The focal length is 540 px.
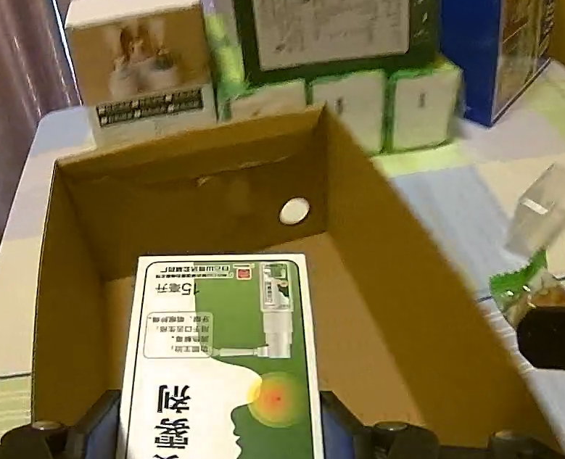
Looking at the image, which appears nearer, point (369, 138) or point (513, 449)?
point (513, 449)

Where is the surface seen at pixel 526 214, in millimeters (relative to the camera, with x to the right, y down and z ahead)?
(215, -16, 445)

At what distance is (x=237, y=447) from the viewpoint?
0.418 ft

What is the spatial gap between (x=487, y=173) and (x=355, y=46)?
195 mm

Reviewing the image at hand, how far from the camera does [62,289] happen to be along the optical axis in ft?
1.05

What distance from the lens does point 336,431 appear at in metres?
0.12

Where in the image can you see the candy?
(526, 293)

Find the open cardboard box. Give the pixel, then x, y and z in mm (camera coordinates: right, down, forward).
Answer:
[410,260], at (77, 18, 319)

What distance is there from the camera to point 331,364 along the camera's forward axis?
0.38 metres

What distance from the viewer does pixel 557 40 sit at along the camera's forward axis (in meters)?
0.81

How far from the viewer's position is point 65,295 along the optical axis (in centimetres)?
32.2

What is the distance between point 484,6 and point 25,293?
55.7 centimetres

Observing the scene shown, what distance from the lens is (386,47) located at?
515mm

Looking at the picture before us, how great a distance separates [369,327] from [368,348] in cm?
2.0

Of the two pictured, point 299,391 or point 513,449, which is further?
point 299,391

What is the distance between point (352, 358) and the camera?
38.5 centimetres

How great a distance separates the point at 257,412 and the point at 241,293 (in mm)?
39

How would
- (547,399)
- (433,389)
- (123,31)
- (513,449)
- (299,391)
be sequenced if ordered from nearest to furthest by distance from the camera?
1. (513,449)
2. (299,391)
3. (433,389)
4. (547,399)
5. (123,31)

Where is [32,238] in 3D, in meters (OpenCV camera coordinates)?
(-0.253, 0.006, 0.510)
